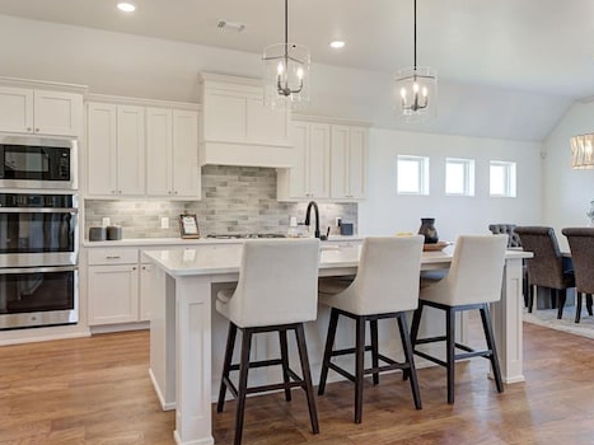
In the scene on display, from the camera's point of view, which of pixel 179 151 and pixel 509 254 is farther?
pixel 179 151

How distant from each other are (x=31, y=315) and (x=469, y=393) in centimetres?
382

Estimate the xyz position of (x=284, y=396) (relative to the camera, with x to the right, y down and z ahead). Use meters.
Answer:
(-0.08, 1.13, 3.00)

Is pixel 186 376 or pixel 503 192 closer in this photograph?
pixel 186 376

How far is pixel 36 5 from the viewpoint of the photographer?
3881mm

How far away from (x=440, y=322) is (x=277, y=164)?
8.88 ft

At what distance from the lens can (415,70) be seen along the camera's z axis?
11.1 ft

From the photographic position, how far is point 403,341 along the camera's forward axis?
281cm

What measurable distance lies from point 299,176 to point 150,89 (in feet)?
6.54

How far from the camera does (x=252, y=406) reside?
9.33 feet

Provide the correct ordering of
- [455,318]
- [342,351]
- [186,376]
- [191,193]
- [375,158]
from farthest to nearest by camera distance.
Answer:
1. [375,158]
2. [191,193]
3. [455,318]
4. [342,351]
5. [186,376]

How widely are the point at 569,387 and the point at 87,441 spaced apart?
9.97ft

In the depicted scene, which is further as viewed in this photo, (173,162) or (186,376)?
(173,162)

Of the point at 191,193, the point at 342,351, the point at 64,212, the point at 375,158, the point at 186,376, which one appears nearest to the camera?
the point at 186,376

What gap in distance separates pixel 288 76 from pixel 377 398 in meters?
2.19

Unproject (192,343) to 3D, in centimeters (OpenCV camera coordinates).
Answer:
(-53, 61, 233)

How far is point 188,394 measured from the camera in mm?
2328

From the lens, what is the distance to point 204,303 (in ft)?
7.74

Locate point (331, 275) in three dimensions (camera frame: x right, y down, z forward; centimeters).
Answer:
(20, 32, 278)

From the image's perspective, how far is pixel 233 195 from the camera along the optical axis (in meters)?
5.71

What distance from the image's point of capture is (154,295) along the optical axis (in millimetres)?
3114

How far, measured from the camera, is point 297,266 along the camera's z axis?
93.9 inches

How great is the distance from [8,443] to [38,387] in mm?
833
